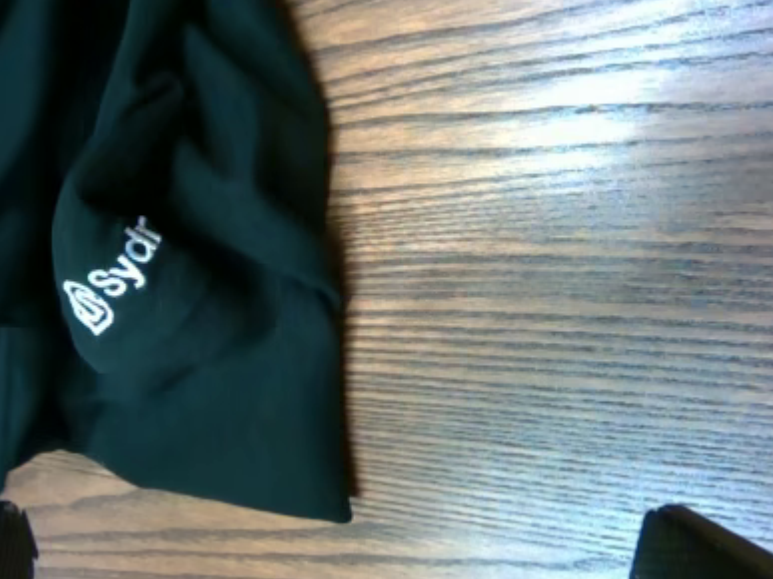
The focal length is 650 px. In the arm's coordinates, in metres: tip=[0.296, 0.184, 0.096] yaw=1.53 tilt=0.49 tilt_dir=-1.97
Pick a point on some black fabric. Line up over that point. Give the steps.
Black fabric: pixel (84, 186)
Going straight down, the gripper lands at: (499, 336)
Error right in the image ≈ -0.115 m
Error up in the image ≈ 0.041 m
Image right, in the arm's axes = (cos(yaw), sin(yaw)) = (cos(1.53), sin(1.53)) = (0.041, 0.999)
Image up, in the arm's axes = (-sin(yaw), cos(yaw)) = (-0.999, 0.041)
Move = error right × image right + error up × image up = -0.115 × (0.041, 0.999) + 0.041 × (-0.999, 0.041) = (-0.046, -0.113) m
Goal = tip + move = (0.296, 0.184) + (-0.046, -0.113) = (0.250, 0.071) m
Distance to move = √((-0.046)² + (-0.113)²) = 0.122 m
Lined up before the move (within 0.02 m)? 0.122 ≥ 0.02, so no
